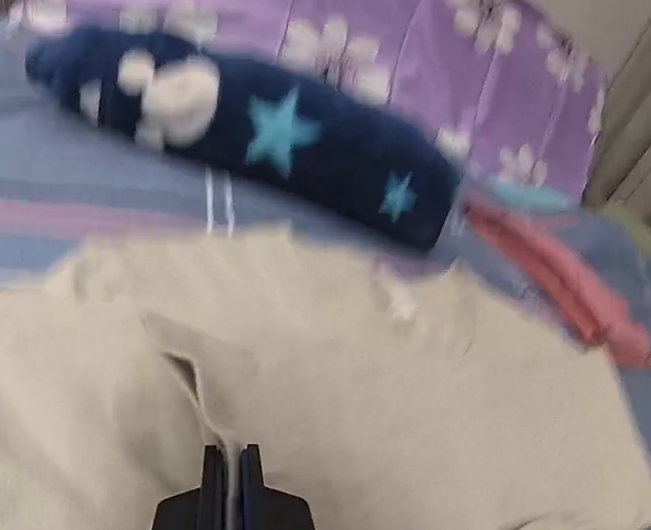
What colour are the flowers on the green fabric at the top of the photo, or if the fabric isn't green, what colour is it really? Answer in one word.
Purple
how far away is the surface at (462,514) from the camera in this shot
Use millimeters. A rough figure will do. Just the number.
186
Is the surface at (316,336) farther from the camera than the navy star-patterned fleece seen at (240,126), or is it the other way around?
navy star-patterned fleece seen at (240,126)
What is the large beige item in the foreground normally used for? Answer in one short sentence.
It is a garment worn to cover the body.
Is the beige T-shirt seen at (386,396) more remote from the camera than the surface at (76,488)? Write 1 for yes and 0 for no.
1
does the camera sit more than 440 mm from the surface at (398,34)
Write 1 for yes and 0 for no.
1
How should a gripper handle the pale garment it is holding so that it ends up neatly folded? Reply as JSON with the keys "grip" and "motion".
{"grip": "pinch the fabric firmly at an edge without snagging it", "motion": "lift slowly, fold it over and lay it flat"}
